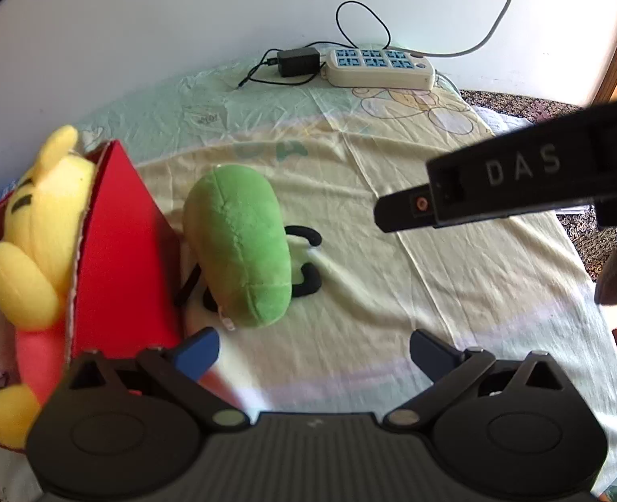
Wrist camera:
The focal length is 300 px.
depth check: point (102, 125) beyond point (396, 400)?
=> Yes
camera to point (222, 105) distance pls
In cm, please.
=> About 38.7cm
If you measured straight from point (396, 400) to point (362, 193) with a ruler, what would you get? In cm, please.
=> About 18.9cm
Which is the more distant of point (352, 189) and point (398, 55)?
=> Point (398, 55)
